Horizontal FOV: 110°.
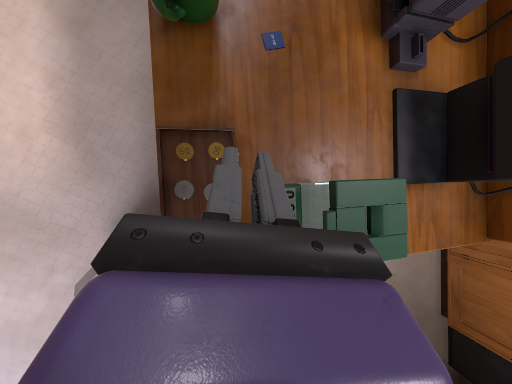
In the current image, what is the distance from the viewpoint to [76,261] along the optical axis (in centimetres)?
87.9

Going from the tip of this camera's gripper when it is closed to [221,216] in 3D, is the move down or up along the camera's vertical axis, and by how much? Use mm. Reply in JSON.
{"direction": "down", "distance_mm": 34}

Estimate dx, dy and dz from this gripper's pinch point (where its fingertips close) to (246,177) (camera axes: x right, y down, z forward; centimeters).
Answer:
(-0.5, 0.2, 11.6)

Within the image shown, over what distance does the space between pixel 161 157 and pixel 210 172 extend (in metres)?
0.06

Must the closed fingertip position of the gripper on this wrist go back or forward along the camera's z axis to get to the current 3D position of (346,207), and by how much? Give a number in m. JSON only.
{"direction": "forward", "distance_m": 0.037}

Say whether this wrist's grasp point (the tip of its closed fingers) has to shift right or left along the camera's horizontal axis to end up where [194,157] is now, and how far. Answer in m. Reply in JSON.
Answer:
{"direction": "left", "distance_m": 0.075}

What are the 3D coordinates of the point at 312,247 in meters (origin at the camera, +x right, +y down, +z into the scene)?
(0.021, 0.020, 0.066)

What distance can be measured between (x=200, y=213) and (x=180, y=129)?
114 mm

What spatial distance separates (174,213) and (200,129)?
0.386ft

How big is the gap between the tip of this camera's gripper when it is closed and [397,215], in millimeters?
182

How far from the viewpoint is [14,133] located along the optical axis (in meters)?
0.81

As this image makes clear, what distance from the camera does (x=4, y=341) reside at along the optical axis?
2.704 feet

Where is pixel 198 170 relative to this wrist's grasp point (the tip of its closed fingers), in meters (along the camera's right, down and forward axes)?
(-0.070, -0.006, 0.097)

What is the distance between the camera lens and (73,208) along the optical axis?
871 millimetres

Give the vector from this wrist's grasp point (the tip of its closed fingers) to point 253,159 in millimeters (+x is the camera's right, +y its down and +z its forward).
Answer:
(5, -25, 118)

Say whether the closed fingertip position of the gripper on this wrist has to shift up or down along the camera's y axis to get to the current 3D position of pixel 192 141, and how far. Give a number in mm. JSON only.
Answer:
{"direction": "up", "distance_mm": 46}

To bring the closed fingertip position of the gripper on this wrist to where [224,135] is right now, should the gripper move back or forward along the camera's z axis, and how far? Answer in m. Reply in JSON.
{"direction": "forward", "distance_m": 0.104}

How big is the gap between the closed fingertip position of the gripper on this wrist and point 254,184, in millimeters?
24

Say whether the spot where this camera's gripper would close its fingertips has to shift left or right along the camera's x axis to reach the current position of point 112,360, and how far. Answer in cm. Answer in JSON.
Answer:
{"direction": "left", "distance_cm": 1.9}

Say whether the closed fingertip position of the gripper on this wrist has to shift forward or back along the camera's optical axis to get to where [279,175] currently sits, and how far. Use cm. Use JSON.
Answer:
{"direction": "back", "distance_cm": 3.2}
